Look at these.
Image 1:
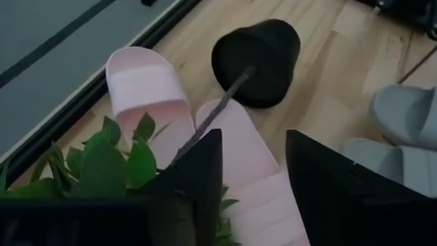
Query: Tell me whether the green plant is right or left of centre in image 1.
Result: Left
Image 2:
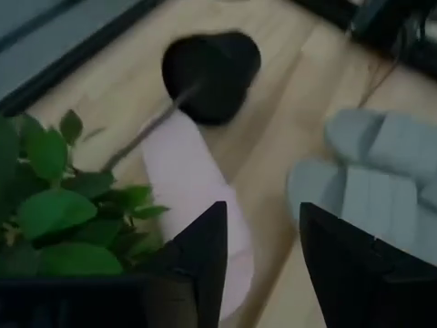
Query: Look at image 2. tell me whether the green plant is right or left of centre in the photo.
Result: Left
